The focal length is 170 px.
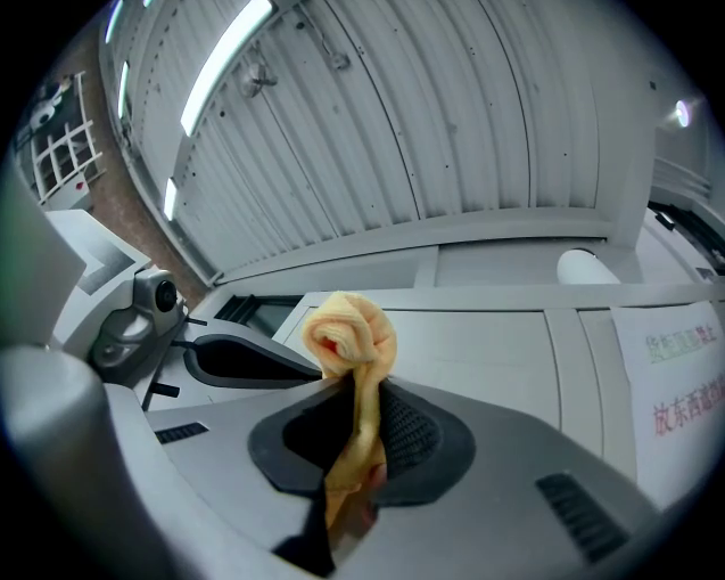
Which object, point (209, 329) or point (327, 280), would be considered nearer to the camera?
point (209, 329)

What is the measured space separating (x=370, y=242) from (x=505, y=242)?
0.904 metres

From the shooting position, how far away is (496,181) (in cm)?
77.5

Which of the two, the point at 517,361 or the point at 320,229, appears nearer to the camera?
the point at 517,361

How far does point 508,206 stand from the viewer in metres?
0.837

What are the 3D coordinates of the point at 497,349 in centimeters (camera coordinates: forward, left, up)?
(10.1, -9.7, -4.2)

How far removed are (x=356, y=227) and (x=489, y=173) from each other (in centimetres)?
104.3

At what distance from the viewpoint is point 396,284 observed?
1268mm

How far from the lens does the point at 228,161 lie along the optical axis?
4.211 ft

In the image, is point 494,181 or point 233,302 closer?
point 494,181

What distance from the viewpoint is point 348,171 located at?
1094 mm

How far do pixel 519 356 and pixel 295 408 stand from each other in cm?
14.0

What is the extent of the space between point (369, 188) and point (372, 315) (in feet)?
4.190

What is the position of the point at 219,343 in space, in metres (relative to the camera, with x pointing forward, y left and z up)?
(0.097, 0.100, -0.037)

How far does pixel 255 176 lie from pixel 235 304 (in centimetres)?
273.4

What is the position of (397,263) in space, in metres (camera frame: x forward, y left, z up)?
(1.141, -0.238, 0.177)

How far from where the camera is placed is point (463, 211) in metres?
1.002

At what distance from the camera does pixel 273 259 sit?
84.13 inches

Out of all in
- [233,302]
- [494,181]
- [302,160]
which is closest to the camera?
[494,181]

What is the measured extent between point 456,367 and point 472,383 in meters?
0.016

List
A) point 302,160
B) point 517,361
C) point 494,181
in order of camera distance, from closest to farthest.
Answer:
1. point 517,361
2. point 494,181
3. point 302,160

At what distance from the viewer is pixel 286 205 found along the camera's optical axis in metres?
1.491

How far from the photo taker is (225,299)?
3059 mm
